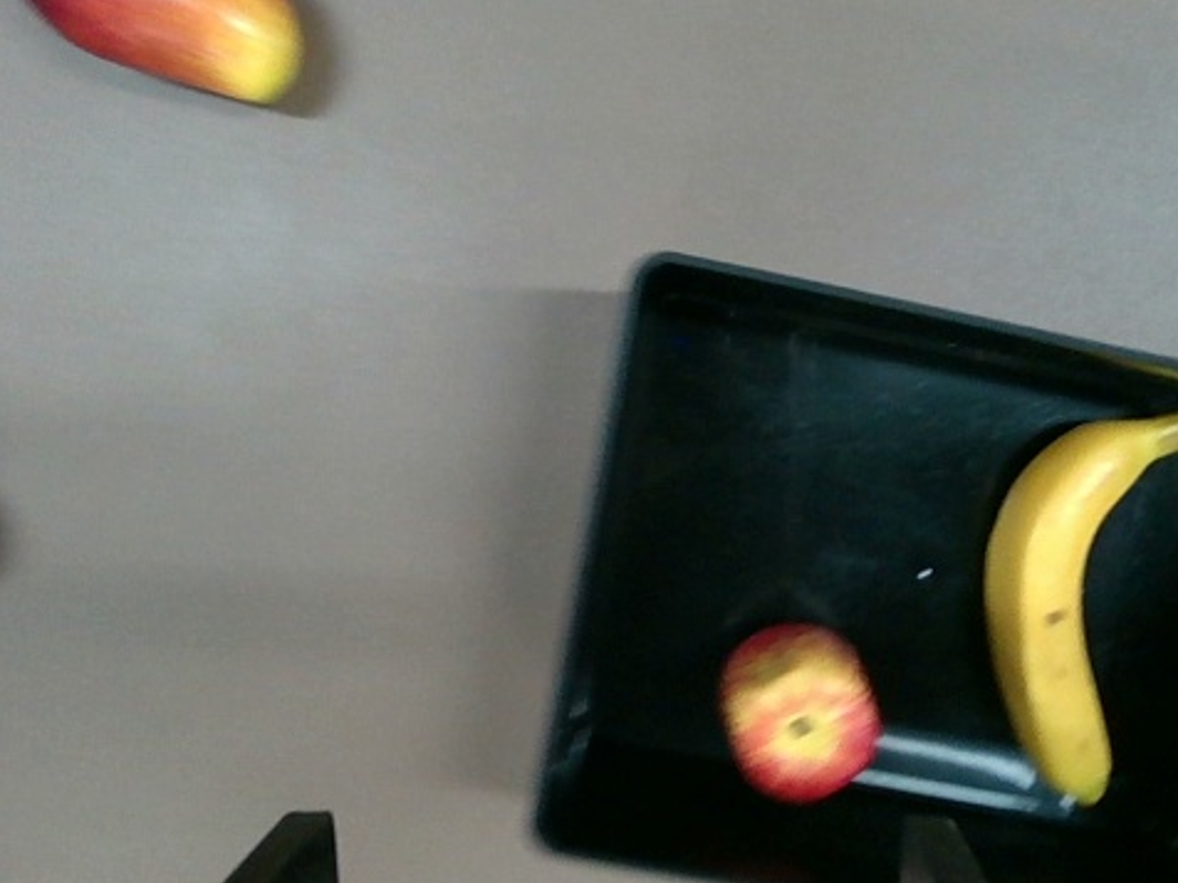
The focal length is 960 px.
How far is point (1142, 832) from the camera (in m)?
0.490
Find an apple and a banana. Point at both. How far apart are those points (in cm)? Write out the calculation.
Apple: pixel (800, 711), depth: about 41.3 cm
Banana: pixel (1057, 505), depth: about 42.2 cm
Difference across the image: about 14.5 cm
Depth difference = 42.2 - 41.3 = 0.9 cm
Distance = sqrt(difference across the image^2 + depth difference^2) = sqrt(14.5^2 + 0.9^2) = 14.5 cm
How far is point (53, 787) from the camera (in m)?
0.492
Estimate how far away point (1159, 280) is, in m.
0.443
